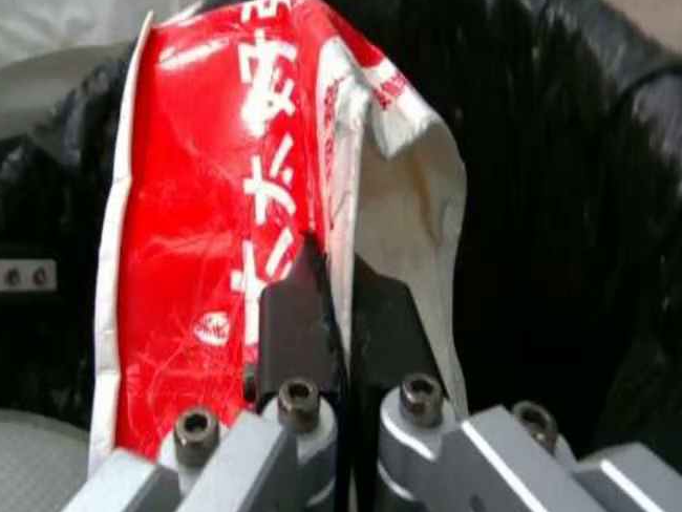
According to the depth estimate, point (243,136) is 15.3 centimeters from the camera.
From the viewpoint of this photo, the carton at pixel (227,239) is 14.7 centimeters away.
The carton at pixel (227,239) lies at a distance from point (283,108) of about 3.4 centimeters.
